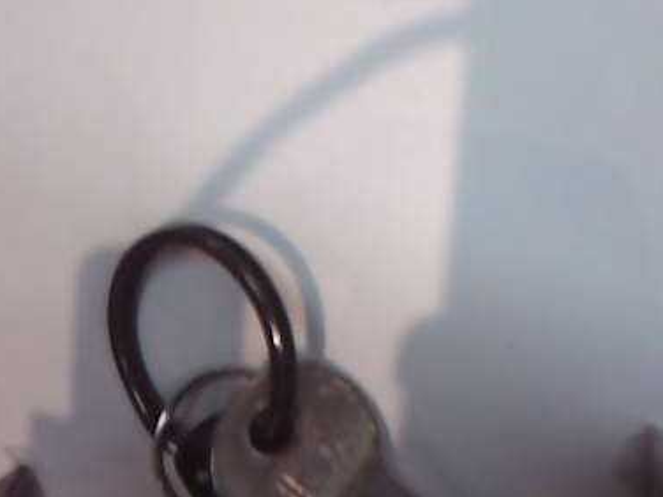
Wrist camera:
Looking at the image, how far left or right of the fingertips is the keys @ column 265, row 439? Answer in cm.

left: 1.3

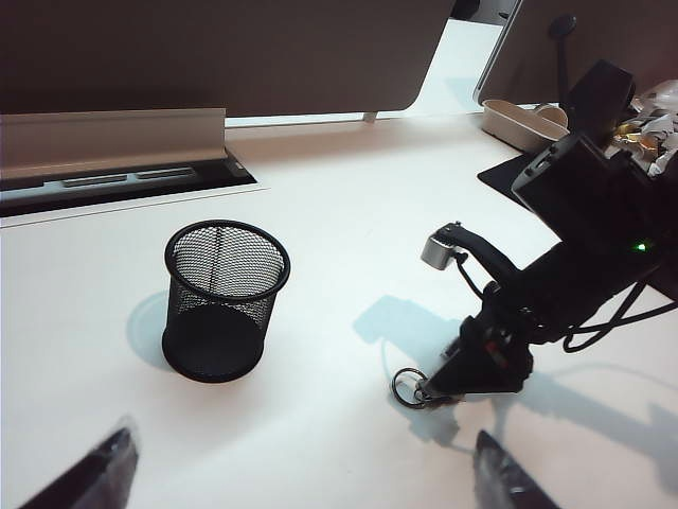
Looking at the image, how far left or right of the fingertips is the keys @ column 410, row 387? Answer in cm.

right: 6.3

